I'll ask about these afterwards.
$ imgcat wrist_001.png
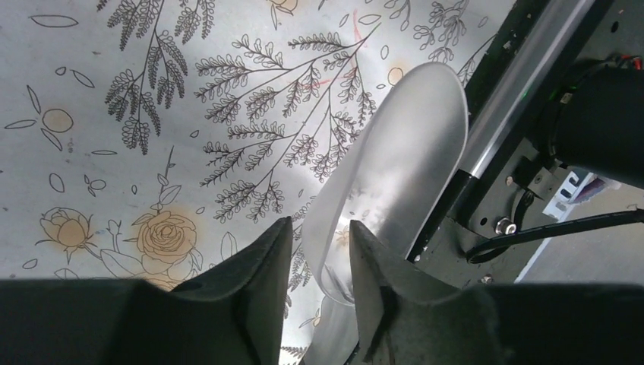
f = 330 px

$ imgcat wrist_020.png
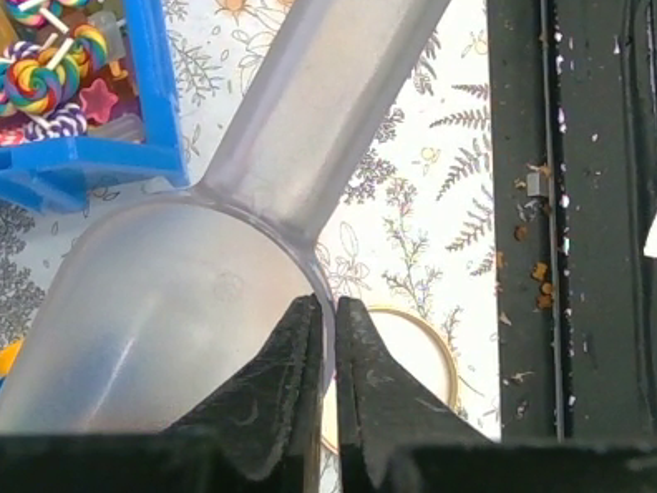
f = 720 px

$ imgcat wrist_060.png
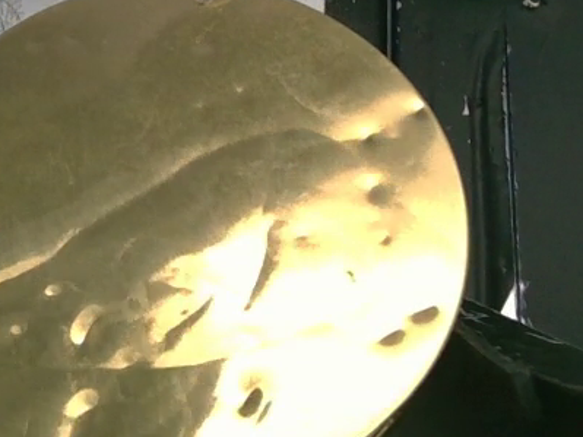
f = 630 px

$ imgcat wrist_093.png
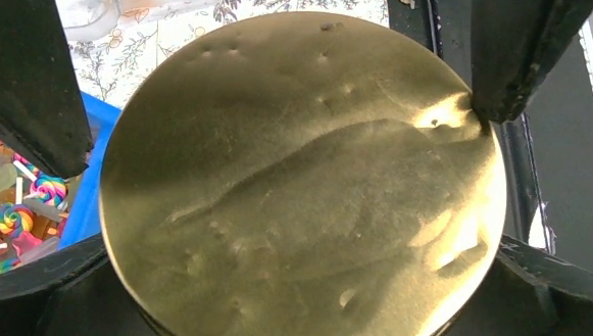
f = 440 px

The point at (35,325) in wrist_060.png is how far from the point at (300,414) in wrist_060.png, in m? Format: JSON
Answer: {"value_m": 0.035}
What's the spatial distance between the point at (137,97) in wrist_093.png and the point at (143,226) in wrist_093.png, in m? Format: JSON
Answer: {"value_m": 0.030}
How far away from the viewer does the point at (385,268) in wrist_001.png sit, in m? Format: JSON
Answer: {"value_m": 0.089}
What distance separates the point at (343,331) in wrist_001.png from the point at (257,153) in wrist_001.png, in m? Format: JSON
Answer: {"value_m": 0.144}
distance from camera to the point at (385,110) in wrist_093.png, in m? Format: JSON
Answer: {"value_m": 0.093}
